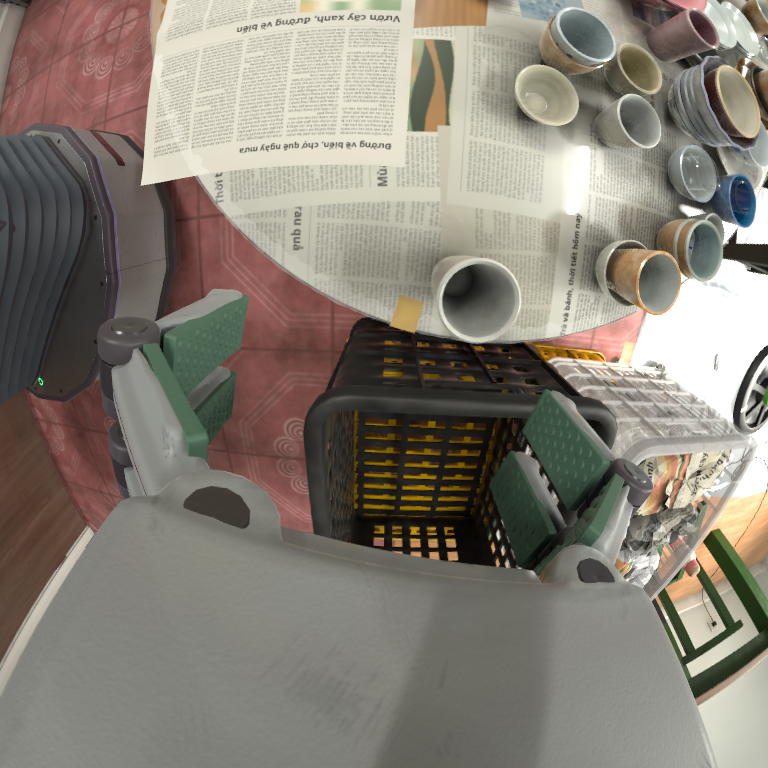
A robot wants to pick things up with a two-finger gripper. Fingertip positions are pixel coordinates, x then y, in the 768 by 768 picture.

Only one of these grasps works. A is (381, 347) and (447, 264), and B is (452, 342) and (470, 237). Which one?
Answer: B

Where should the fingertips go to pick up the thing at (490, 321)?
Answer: [[429, 319], [492, 249]]

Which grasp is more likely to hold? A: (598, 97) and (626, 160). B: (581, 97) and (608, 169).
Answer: A

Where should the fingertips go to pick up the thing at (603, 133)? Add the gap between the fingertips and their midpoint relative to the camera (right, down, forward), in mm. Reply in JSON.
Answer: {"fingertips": [[606, 91], [637, 160]], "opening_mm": 78, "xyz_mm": [238, -257, 225]}

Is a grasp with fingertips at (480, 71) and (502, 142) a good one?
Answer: No

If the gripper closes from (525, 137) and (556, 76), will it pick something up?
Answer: Yes

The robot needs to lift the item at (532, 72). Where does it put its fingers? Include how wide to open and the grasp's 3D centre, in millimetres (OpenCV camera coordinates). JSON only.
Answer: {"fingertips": [[506, 71], [564, 136]], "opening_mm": 86, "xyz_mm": [149, -274, 243]}

